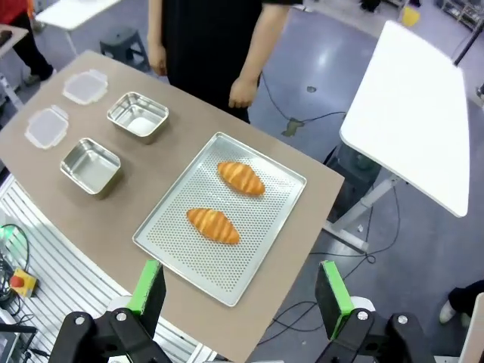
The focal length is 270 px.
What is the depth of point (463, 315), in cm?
140.1
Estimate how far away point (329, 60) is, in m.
2.397
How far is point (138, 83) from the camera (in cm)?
89.6
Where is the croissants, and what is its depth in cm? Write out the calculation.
Location: (214, 224)
Endpoints: (188, 219), (236, 230)
Size in the image = √((236 - 188)² + (230 - 219)²) = 49 px
True size ≈ 12.4 cm
Depth = focal length × true size / size in the image = 270 × 12.4 / 49 = 68.3 cm
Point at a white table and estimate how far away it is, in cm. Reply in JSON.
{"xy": [408, 113], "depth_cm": 96.0}
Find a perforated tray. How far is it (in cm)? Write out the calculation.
Location: (188, 234)
Endpoints: (174, 184), (271, 245)
Size in the image = √((271 - 174)² + (245 - 184)²) = 115 px
True size ≈ 30.9 cm
Depth = focal length × true size / size in the image = 270 × 30.9 / 115 = 72.5 cm
